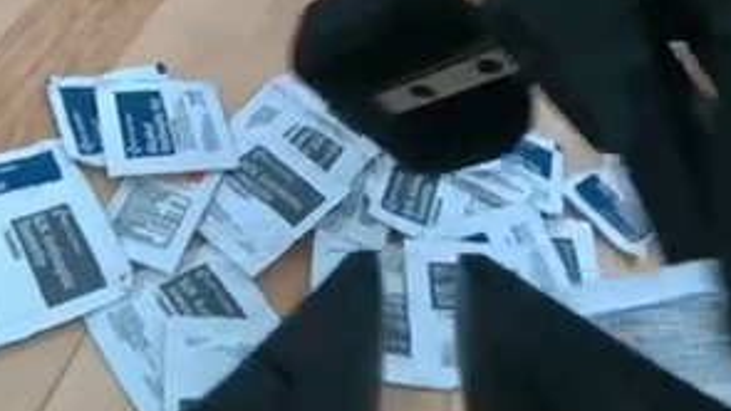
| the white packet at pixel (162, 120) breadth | 4.9 centimeters |
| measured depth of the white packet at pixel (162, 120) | 32.0 centimeters |
